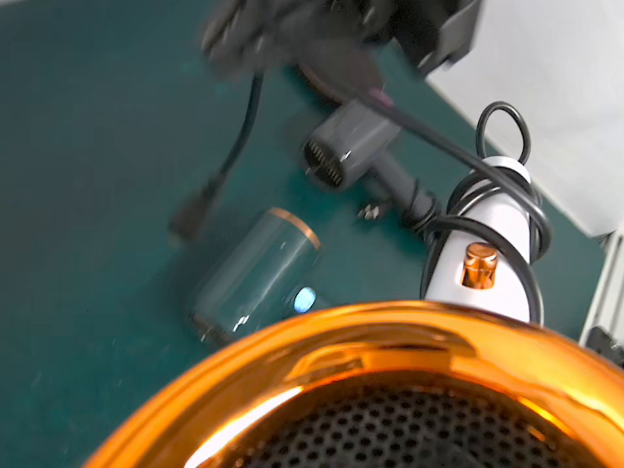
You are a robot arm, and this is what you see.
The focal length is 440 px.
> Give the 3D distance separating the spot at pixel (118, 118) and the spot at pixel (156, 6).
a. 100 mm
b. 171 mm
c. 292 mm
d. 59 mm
b
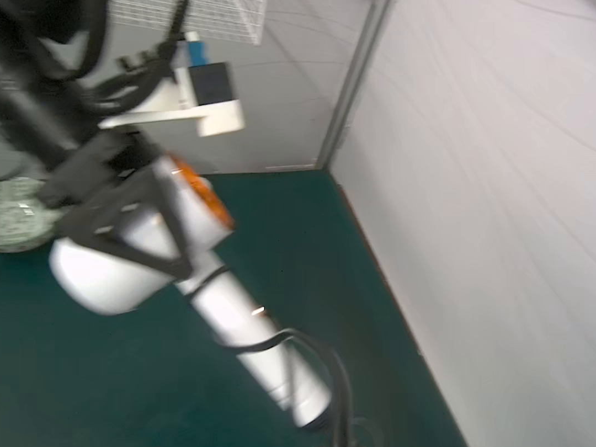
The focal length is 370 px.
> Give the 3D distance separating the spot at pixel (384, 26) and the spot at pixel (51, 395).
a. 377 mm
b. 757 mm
b
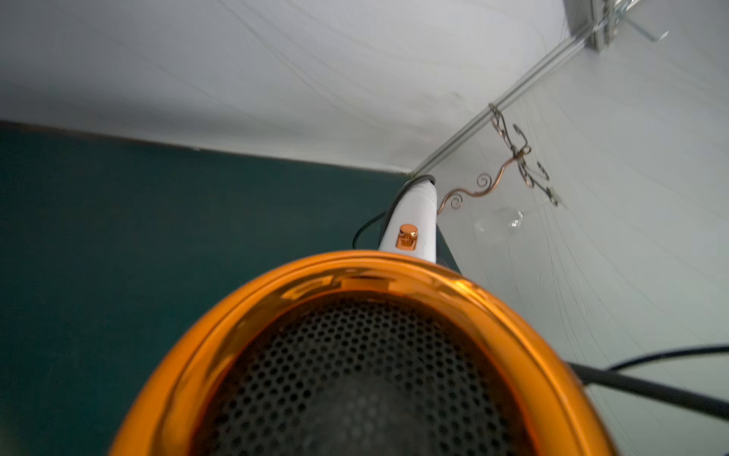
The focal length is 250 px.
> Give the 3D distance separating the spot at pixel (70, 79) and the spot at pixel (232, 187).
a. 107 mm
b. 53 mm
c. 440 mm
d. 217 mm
d
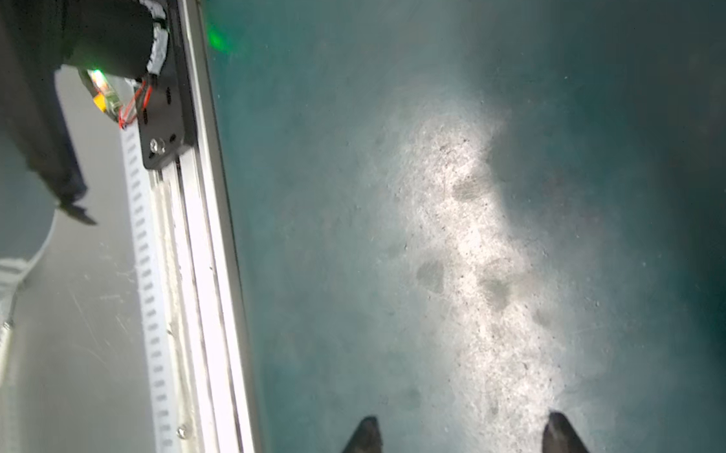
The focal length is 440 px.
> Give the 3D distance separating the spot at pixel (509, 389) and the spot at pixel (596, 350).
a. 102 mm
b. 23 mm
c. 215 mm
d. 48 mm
d
